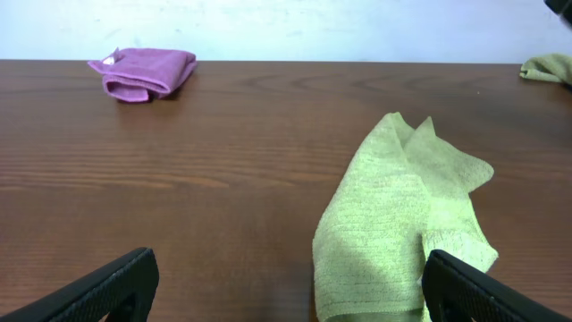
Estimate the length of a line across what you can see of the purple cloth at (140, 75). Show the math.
Actual size ~ 13.7 cm
Edges: (102, 75), (189, 75)
Size in the image = 189 - 102 = 87 px
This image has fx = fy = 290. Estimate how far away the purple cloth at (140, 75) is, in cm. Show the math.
Distance from the camera = focal length * actual size / size in the image = 290 * 13.7 / 87 = 45.7 cm
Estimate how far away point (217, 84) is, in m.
0.51
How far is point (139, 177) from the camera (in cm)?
33.0
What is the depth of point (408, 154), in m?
0.35
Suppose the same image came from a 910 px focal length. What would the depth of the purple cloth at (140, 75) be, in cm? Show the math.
Distance from the camera = focal length * actual size / size in the image = 910 * 13.7 / 87 = 143.3 cm
